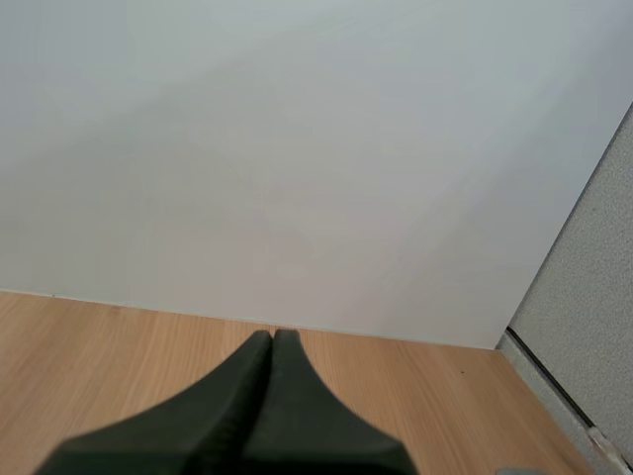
**Question:** Along the viewing direction, how far away is point (532,132) (centimetres)?
**Answer:** 43.0 centimeters.

**Question:** Along the viewing direction, how far away is point (490,75) (centimetres)?
**Answer:** 39.7 centimeters.

**Question:** Along the viewing direction, how far away is point (286,38) (centimetres)?
**Answer:** 35.6 centimeters.

